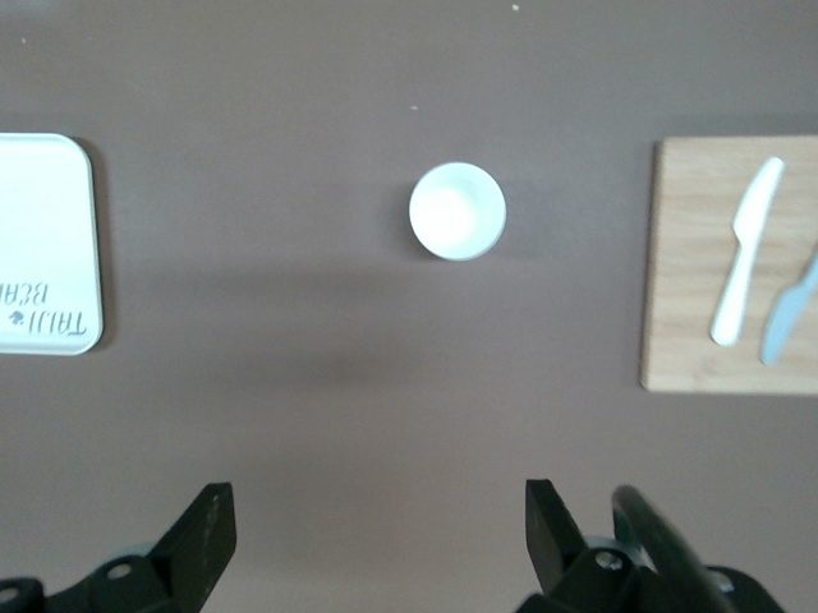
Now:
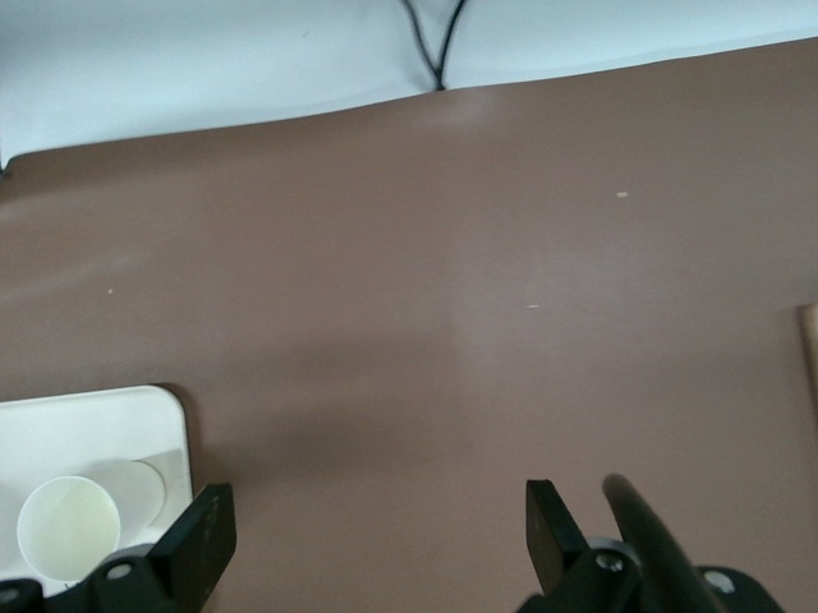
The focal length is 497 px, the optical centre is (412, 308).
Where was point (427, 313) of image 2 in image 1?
[315, 100]
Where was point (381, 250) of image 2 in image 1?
[279, 34]
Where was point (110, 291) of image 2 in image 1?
[22, 40]
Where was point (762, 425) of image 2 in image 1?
[598, 244]
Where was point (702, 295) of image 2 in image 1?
[569, 117]
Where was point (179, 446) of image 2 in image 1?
[86, 195]
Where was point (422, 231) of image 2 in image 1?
[319, 19]
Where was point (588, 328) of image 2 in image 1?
[459, 134]
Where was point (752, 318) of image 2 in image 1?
[610, 145]
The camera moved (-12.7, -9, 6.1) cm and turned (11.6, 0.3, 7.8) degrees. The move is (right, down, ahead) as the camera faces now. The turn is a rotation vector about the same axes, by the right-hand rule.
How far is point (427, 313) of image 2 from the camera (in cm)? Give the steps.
Match in image 1: (315, 100)
Lens distortion: small
With the camera's turn undone = (315, 100) rotated by (-11.6, -0.3, -7.8) degrees = (299, 224)
Parallax in x = 299 − 427 = -128 px
Pixels from centre = 299 − 412 = -113 px
Depth = (focal length × move right − pixels from centre × move ahead) ÷ parallax = (497 × (-12.7) − (-113) × 6.1) ÷ (-128) = (-6311.9 − (-689.3)) ÷ (-128) = -5622.6 ÷ (-128) = 43.9 cm
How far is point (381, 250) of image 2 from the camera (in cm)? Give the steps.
Match in image 1: (279, 34)
Lens distortion: small
With the camera's turn undone = (279, 34) rotated by (-11.6, -0.3, -7.8) degrees = (260, 171)
Parallax in x = 260 − 381 = -121 px
Pixels from centre = 260 − 412 = -152 px
Depth = (focal length × move right − pixels from centre × move ahead) ÷ parallax = (497 × (-12.7) − (-152) × 6.1) ÷ (-121) = (-6311.9 − (-927.2)) ÷ (-121) = -5384.7 ÷ (-121) = 44.5 cm
